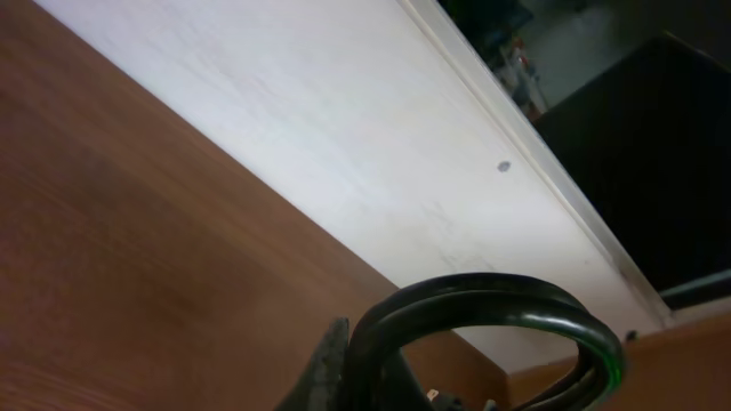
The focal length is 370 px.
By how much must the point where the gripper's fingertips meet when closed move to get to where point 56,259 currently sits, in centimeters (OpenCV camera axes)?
(-32.2, 2.2, 28.7)

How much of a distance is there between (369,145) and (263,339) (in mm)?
324

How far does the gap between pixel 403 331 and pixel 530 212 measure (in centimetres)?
61.5

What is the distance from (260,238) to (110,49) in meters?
0.351

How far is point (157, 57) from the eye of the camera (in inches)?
21.00

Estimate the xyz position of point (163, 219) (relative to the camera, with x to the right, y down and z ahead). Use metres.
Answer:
(-0.268, 0.018, 0.489)

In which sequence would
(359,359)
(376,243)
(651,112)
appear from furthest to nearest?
(651,112), (376,243), (359,359)

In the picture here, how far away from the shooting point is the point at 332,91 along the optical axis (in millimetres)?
533

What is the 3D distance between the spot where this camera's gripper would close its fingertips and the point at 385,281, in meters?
0.699

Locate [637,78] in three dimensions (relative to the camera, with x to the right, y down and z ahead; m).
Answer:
(0.662, -0.312, 0.895)

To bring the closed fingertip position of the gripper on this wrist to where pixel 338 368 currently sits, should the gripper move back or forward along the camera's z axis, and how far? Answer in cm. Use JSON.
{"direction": "back", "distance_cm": 2.7}

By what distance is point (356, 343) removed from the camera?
0.077 m

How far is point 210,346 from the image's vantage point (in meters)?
0.454

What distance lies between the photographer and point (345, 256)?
2.384 feet

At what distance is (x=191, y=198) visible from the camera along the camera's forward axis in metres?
0.536

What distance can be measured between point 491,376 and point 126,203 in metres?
0.871

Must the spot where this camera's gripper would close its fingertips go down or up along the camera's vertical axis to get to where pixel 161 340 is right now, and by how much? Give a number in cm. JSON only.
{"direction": "down", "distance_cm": 11.9}

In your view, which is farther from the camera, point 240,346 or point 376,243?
point 376,243

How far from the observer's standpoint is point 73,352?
0.356 metres

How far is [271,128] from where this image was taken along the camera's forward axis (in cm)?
58.7

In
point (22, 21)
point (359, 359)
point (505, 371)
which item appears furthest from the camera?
point (505, 371)

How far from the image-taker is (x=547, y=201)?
1.990ft

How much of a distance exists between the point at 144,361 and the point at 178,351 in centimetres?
3.7

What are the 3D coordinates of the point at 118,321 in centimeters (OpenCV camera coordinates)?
(-26.7, 12.4, 39.6)

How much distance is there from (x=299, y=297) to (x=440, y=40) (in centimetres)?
42.9

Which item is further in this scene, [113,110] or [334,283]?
[334,283]
